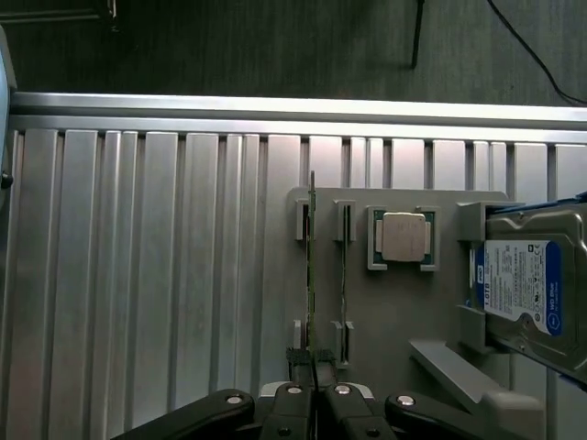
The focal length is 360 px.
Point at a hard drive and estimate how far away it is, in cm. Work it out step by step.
Location: (530, 261)
Opposite edges: (530, 207), (530, 357)
Apparent size = 357 - 207 = 150 px
Real size ≈ 10.3 cm
Depth = focal length · real size / apparent size = 360 · 10.3 / 150 = 24.7 cm
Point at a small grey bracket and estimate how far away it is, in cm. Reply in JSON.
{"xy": [471, 214], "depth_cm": 31.6}
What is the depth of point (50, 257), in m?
0.34
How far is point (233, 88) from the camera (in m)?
1.20
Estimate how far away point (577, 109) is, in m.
0.35
